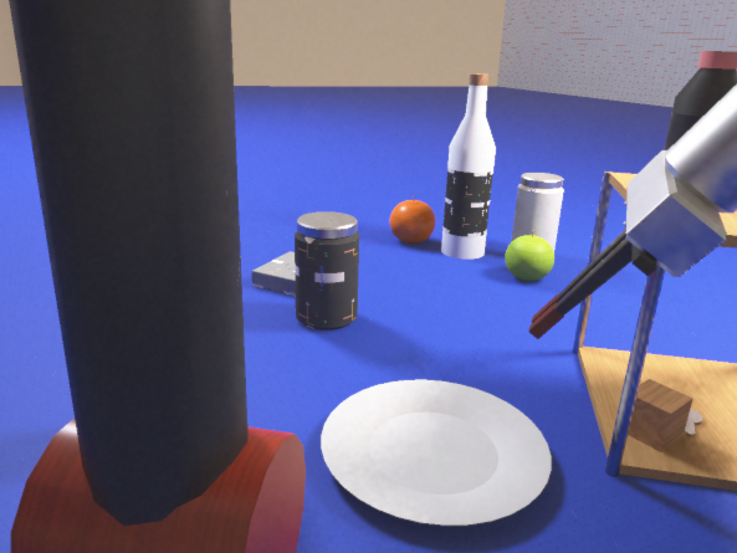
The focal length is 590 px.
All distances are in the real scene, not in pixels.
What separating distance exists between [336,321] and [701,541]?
1.438 feet

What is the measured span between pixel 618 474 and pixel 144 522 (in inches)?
15.99

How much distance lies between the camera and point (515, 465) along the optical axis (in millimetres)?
503

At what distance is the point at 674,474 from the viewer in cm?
50.2

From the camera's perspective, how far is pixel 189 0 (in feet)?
0.641

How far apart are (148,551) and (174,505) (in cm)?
2.1

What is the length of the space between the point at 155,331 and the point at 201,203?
2.04 inches

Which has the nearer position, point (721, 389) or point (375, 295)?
point (721, 389)

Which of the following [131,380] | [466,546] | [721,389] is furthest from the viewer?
[721,389]

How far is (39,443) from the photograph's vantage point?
52.4 cm

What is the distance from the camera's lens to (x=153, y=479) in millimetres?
245

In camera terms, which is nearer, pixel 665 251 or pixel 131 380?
pixel 131 380

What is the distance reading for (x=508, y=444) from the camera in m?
0.531

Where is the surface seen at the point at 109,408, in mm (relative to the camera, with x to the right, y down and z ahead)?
(-102, 52, 233)

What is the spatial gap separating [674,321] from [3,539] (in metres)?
0.791

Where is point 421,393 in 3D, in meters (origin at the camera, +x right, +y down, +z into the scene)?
(0.054, 0.118, 0.599)

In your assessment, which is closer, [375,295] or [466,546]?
[466,546]

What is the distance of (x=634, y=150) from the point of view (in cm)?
220.5

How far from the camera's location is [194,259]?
223 mm

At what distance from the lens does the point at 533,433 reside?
539 mm

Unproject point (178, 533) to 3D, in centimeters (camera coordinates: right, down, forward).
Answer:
(-8.1, 10.9, 25.0)

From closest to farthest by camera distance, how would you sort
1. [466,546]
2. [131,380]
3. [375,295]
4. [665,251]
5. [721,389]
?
[131,380], [665,251], [466,546], [721,389], [375,295]

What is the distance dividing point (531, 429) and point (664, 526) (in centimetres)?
12.8
